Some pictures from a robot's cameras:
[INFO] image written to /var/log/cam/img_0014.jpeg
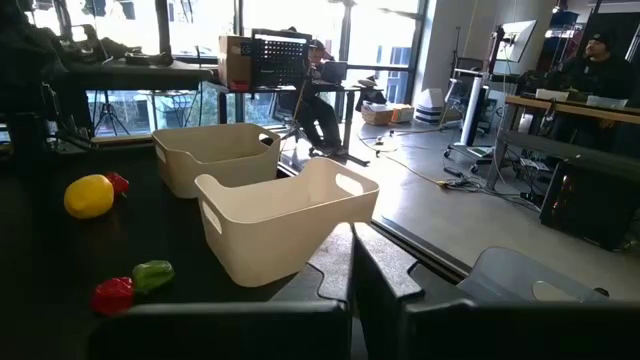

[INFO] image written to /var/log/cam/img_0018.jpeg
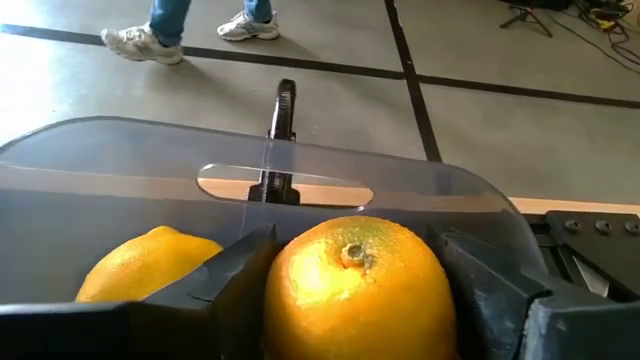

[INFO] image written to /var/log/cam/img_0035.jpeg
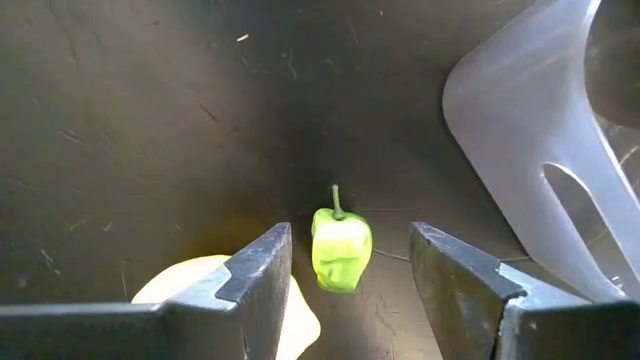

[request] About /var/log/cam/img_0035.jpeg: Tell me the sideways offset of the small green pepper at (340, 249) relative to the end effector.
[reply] Around 0.5 cm left.
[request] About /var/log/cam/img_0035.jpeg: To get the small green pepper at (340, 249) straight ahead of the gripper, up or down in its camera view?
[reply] Down, in its own frame.
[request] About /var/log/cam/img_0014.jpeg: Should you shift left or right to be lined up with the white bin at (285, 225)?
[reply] Pretty sure it's left.
